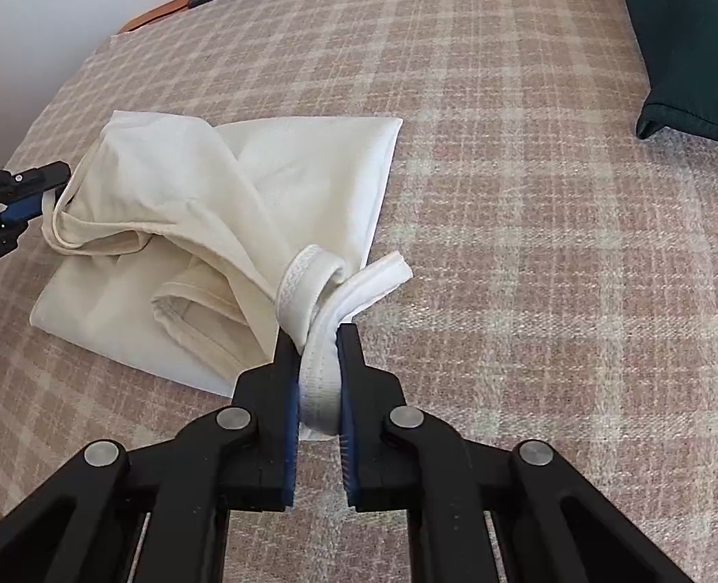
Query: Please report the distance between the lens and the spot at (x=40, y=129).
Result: 15.9 in
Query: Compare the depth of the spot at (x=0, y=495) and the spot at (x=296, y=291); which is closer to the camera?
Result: the spot at (x=296, y=291)
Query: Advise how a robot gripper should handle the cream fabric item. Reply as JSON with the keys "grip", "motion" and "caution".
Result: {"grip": "pinch a folded edge or seam firmly between the fingers", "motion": "lift slowly and keep the fabric lightly taut", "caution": "avoid pulling hard or snagging the cloth"}
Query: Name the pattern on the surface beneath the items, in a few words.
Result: Plaid check pattern
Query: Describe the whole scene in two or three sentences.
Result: A black gripper with blue inner pads pinches part of a cream fabric item that lies partly folded on a brownish, cloth-covered surface. Another gripper holds the fabric at the left edge of the view. A piece of dark green fabric is partly visible at the upper right.
